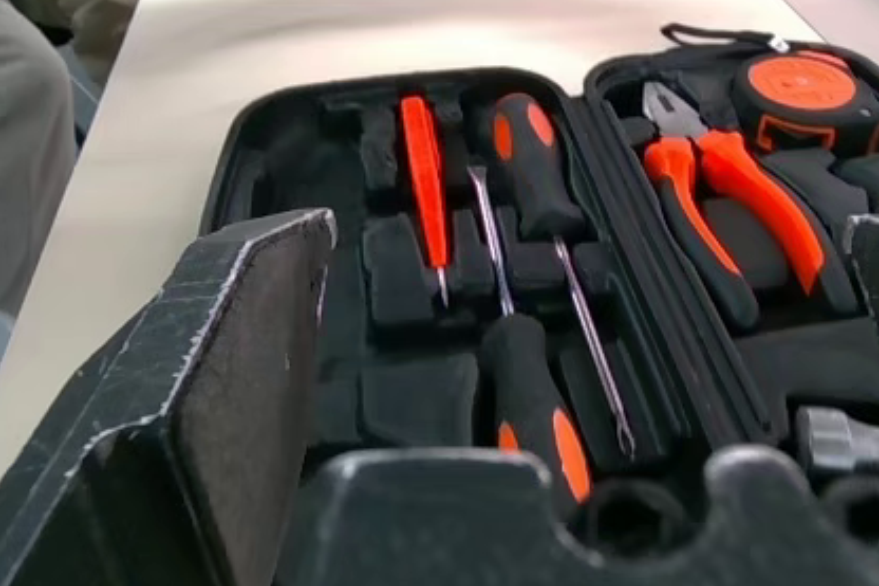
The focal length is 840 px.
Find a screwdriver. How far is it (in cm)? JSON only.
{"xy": [535, 424], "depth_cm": 22.6}
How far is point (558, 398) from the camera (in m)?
0.236
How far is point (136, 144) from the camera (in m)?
0.374
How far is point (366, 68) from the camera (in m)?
0.429
